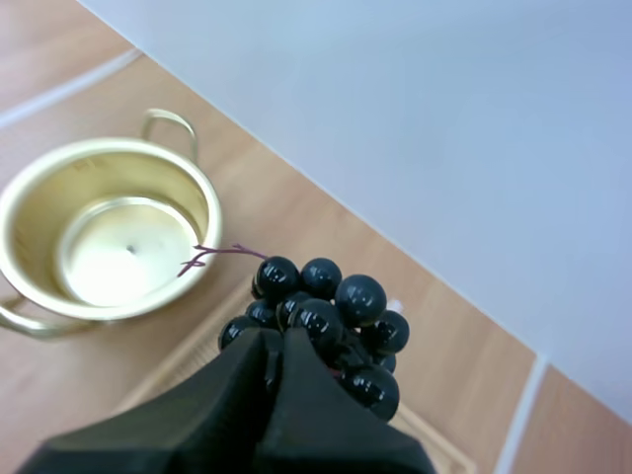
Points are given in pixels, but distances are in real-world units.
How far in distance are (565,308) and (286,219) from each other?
0.29 metres

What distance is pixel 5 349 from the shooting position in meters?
0.31

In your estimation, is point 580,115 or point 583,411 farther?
point 583,411

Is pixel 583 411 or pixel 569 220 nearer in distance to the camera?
pixel 569 220

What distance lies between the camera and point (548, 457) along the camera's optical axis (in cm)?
36.9

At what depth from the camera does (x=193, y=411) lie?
6.3cm

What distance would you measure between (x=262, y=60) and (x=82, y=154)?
7.43 inches

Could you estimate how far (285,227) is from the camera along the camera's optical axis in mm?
423

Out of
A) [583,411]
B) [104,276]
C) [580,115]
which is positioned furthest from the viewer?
[583,411]

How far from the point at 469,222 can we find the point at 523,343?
0.17 metres

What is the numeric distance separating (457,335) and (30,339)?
1.312 feet

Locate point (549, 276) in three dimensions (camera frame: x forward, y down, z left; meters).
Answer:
(0.343, 0.033, -0.207)

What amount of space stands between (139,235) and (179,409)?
348mm

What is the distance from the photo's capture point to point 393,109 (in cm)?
32.5

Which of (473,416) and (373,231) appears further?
(373,231)

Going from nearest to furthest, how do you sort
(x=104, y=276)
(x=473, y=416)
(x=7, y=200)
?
(x=7, y=200), (x=104, y=276), (x=473, y=416)

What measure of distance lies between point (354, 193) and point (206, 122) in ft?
0.66

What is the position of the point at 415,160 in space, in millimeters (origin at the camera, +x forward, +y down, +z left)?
(349, -72, -88)

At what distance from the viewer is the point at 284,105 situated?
0.41 meters

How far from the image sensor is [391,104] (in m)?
0.32

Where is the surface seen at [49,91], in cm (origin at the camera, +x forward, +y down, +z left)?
(43.4, -16.9, 30.7)

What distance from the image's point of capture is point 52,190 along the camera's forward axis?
1.073 feet

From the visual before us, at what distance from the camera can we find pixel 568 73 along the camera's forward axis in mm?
229
